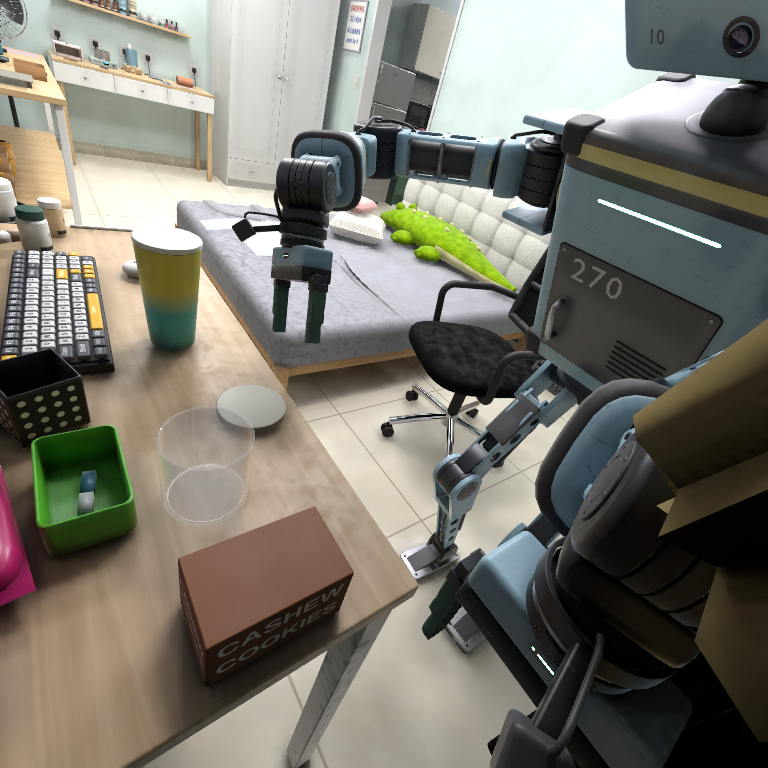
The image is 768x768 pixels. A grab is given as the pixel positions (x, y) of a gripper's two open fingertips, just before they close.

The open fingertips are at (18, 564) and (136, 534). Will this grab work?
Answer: No

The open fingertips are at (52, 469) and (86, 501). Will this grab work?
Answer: No

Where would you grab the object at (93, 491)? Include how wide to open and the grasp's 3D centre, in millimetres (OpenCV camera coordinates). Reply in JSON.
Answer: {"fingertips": [[34, 520], [134, 482]], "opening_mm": 90, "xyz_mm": [-317, 125, 433]}

